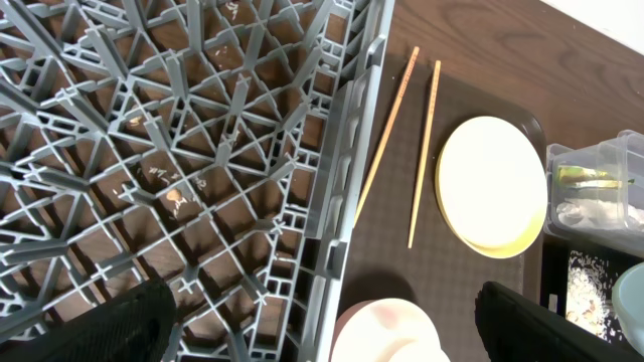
If a vertical line through the gripper splits the frame and I delete the piece lacking the thin wooden chopstick located at [437, 66], is it the right or left piece that gets deleted?
a) left b) right
Answer: a
Which side edge, right or left, could the thin wooden chopstick located at [437, 66] reach only after the longer sideways trip?
a) left b) right
Answer: a
For a narrow frame that holds only half the photo, right or left, which half should go in so the part of the grey rack located at [97, 137] is excluded?
a) right b) left
Answer: a
